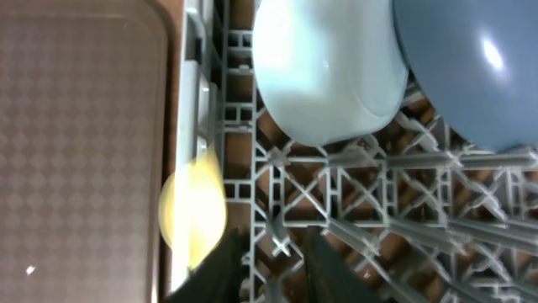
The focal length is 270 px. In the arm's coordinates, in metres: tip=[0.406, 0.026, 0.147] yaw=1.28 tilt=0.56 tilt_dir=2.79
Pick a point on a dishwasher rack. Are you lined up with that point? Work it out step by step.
Dishwasher rack: pixel (472, 236)
Where the gripper would land: (260, 212)
Gap right in the image: about 0.172 m
Gap up in the image: about -0.018 m
Image right, in the arm's axes = (cos(yaw), sin(yaw)) = (cos(1.28), sin(1.28)) = (0.287, 0.958)
Image up, in the arm's axes = (-sin(yaw), cos(yaw)) = (-0.958, 0.287)
Move = gap right * image right + gap up * image up = 0.172 * (0.287, 0.958) + (-0.018) * (-0.958, 0.287) = (0.067, 0.160) m
Target = tip + move = (0.406, 0.026) + (0.067, 0.160) = (0.473, 0.186) m
Length of the move = sqrt(0.067^2 + 0.160^2) = 0.173 m
Lined up (within 0.02 m)? 0.173 >= 0.02, so no
